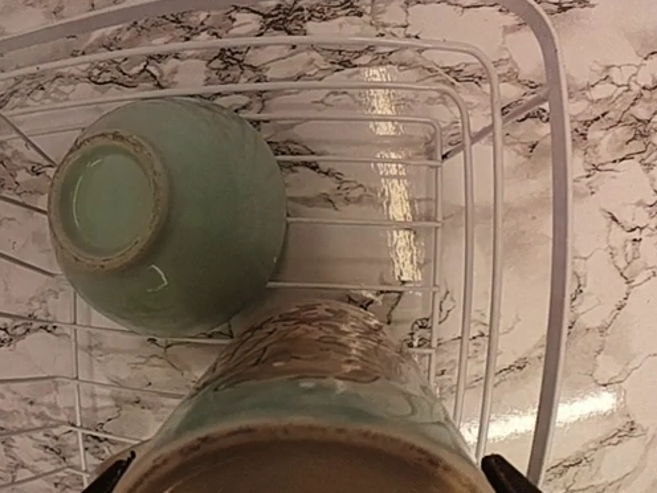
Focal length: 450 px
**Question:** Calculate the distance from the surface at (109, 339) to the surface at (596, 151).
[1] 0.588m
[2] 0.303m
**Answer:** 2

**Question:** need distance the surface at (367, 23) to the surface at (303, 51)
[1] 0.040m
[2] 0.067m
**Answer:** 1

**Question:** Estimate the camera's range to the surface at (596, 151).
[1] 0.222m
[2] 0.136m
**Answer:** 1

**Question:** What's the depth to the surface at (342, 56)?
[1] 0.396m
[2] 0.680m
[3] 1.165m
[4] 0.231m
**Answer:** 4

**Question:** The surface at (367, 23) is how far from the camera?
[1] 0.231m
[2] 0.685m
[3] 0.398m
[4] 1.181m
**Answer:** 1

